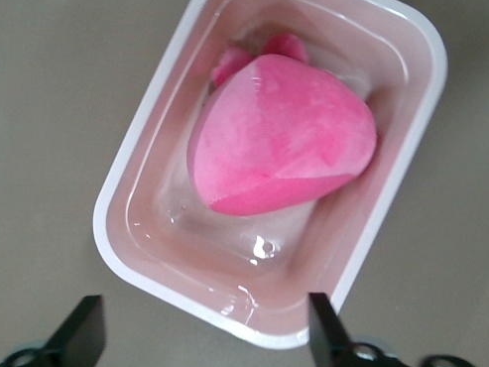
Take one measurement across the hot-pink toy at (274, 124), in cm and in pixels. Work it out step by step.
Physical size ≈ 13.9 cm
Endpoints: (254, 58), (298, 202)
Size in the image = sqrt((298 - 254)^2 + (202 - 58)^2) = 151 px
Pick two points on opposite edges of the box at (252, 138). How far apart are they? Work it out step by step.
Physical size ≈ 23.2 cm
Endpoints: (146, 89), (390, 203)
Size in the image = sqrt((390 - 146)^2 + (203 - 89)^2) = 269 px
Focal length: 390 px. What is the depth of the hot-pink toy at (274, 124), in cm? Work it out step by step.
Depth = focal length * physical size / size in the image = 390 * 13.9 / 151 = 35.9 cm
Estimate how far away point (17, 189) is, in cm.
48.8
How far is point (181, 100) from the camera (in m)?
0.394
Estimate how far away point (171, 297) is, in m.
0.332
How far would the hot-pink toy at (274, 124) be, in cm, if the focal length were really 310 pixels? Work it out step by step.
Depth = focal length * physical size / size in the image = 310 * 13.9 / 151 = 28.5 cm
